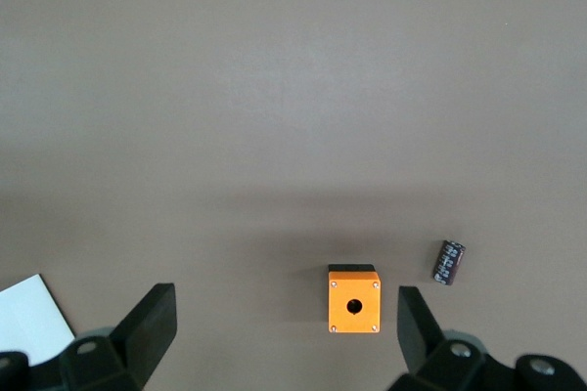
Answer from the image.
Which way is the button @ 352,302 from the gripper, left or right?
Confirmed: right.

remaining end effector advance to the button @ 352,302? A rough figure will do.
Estimated 14in.

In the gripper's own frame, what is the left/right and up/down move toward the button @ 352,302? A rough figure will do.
Move 3in right and 8in down.

